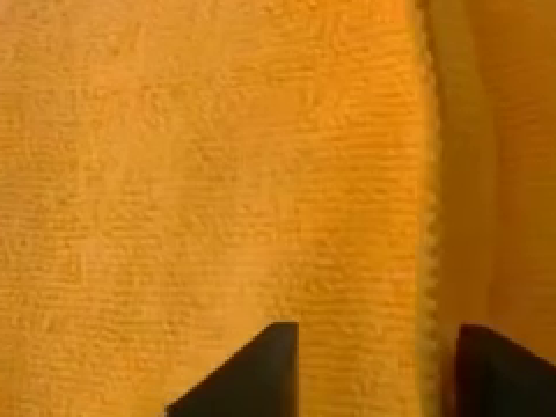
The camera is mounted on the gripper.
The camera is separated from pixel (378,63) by 14.2 cm.
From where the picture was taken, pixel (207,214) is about 15.5 cm away.
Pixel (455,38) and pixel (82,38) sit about 9.8 cm from each other.
